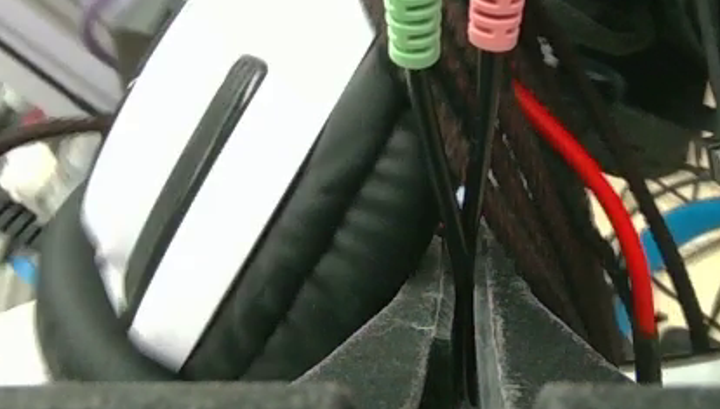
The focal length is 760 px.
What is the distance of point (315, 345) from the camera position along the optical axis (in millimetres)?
154

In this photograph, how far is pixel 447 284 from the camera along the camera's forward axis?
0.114m

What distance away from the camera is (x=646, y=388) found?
0.032 metres

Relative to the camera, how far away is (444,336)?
0.312 ft

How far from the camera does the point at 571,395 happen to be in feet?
0.109
